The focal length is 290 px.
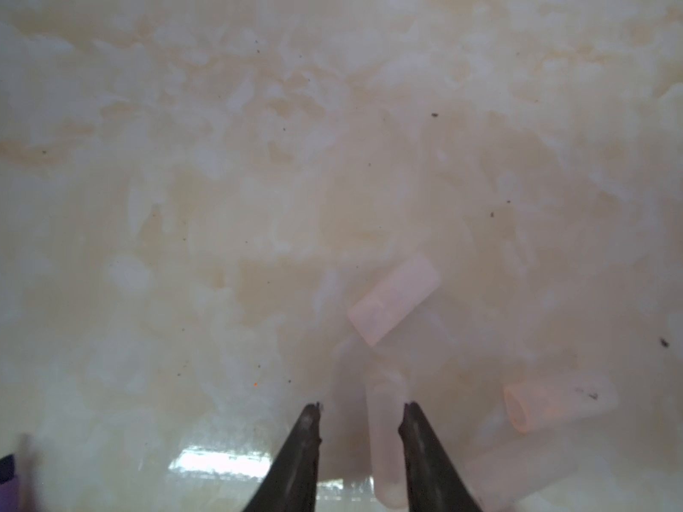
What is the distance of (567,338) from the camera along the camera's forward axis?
11.2 cm

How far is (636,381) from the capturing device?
110 millimetres

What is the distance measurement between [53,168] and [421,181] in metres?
0.147

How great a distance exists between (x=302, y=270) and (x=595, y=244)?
124mm

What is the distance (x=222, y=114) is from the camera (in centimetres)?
12.2

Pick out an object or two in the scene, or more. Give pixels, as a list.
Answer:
- clear cap (385, 443)

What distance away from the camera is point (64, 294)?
0.117 meters

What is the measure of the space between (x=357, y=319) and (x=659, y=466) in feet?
0.441

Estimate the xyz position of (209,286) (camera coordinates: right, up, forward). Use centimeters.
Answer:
(-5.1, -1.1, 11.6)

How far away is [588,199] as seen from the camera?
116 millimetres

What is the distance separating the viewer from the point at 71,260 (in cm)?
11.8

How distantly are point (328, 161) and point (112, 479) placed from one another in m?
0.139

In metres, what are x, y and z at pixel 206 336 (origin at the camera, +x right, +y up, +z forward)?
(-0.052, -0.029, 0.115)

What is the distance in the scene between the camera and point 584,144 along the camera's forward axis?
11.8 cm

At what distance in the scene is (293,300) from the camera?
0.115 meters
